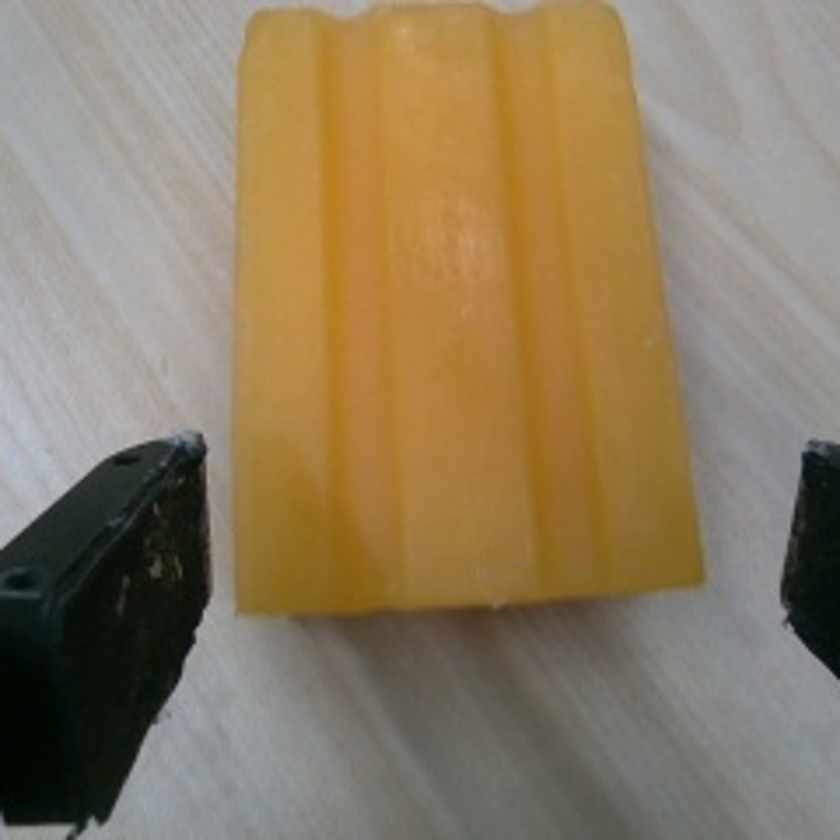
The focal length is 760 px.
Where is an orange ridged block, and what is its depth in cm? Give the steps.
Location: (463, 306)
Endpoints: (234, 314), (661, 300)
Apparent size = sqrt((661 - 234)^2 + (314 - 300)^2) = 427 px
True size: about 7.1 cm
Depth = focal length * true size / apparent size = 760 * 7.1 / 427 = 12.6 cm
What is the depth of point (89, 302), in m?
0.157
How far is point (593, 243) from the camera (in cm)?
12.9
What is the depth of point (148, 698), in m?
0.077
